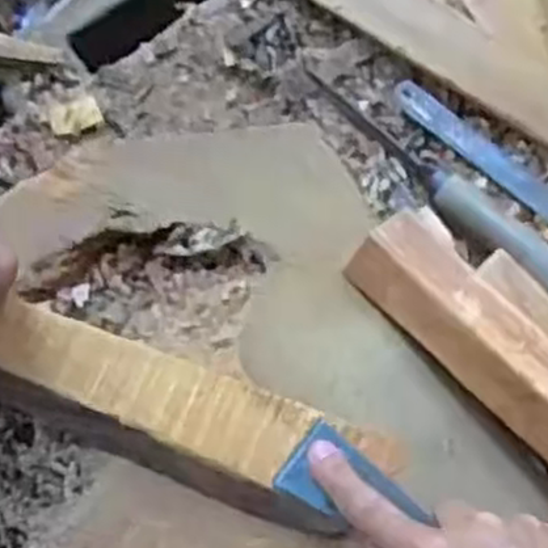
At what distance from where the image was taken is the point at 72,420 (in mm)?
500

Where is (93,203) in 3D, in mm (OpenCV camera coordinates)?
(-96, -36, 532)

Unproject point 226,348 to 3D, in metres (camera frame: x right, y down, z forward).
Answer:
(-0.025, 0.040, 0.516)

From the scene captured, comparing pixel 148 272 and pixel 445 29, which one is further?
pixel 445 29

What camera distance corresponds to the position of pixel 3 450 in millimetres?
519

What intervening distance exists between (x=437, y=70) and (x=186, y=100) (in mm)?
181

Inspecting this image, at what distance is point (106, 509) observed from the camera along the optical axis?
49.0 centimetres

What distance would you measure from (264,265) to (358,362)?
0.080m

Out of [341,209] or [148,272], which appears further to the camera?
[341,209]

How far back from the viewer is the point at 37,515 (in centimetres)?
50.4

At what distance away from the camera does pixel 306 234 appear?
621 mm

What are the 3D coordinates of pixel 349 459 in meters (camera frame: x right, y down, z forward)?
(0.036, 0.088, 0.448)

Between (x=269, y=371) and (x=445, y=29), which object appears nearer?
(x=269, y=371)

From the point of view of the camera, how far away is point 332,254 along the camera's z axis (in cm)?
62.4

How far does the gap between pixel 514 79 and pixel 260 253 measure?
0.759ft

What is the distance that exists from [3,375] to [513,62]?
398 millimetres

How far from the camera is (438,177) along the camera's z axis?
666 mm

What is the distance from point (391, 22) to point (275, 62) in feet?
0.285

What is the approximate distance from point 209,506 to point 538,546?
0.559ft

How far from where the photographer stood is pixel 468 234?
2.155 ft

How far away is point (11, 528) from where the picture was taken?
516 millimetres
